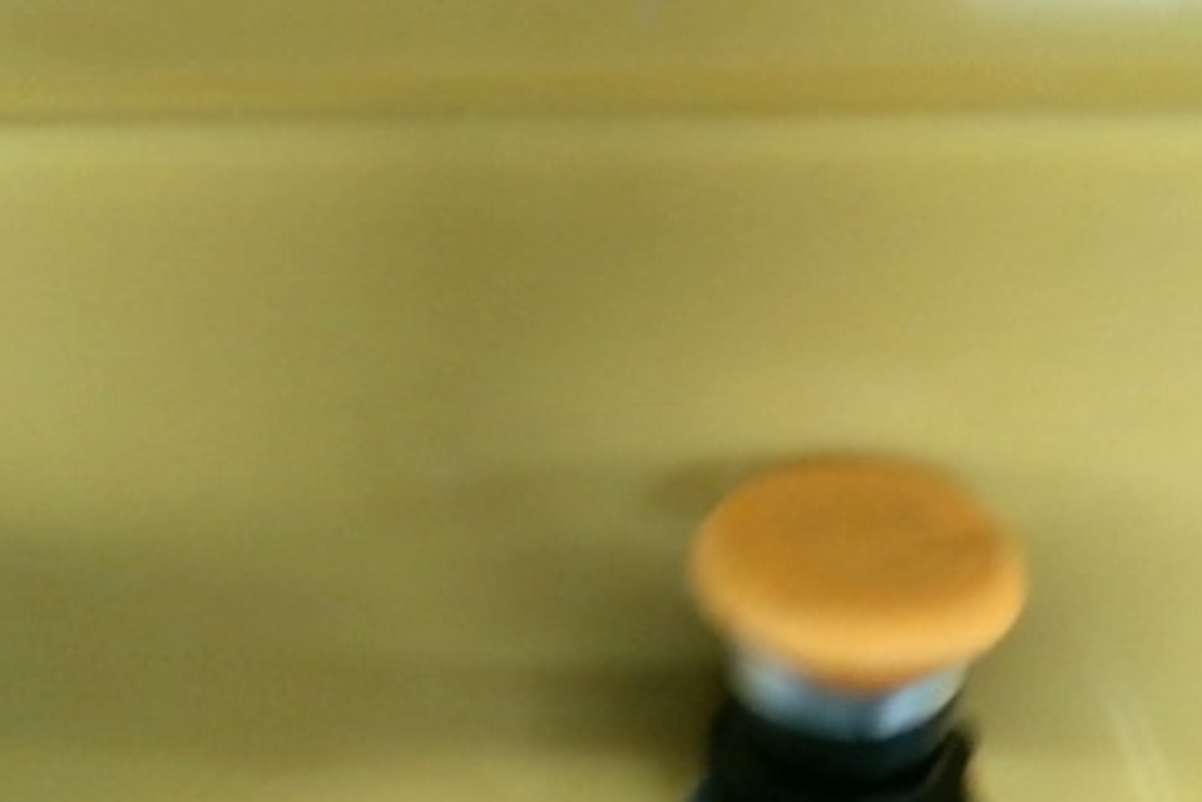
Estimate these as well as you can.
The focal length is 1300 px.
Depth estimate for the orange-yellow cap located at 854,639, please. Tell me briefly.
About 14.7 centimeters from the camera.
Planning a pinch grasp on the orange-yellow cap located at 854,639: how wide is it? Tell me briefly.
Probably around 4.0 centimeters.
